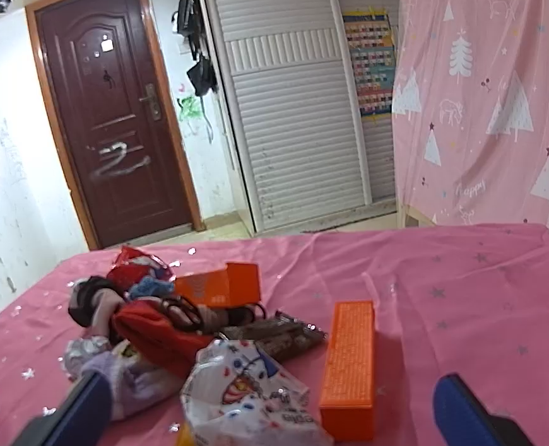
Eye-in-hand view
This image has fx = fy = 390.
Input: Compare the depth of pixel (74, 5) and pixel (310, 258). Which is farther?
Output: pixel (74, 5)
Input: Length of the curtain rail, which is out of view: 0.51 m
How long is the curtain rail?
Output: 0.51 m
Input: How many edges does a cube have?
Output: 12 edges
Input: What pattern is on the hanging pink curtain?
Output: White trees and deer
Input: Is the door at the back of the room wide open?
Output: No, the door is shut.
Input: Does the gap between the lens and the orange box at (350, 370) exceed 10 cm? Return a boolean.
Output: true
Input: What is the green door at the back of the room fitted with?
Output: The door is dark reddish-brown, not green, and it has a metal handle.
Input: what is distance between pixel (488, 435) and the orange box at (350, 370)
Output: around 10 cm
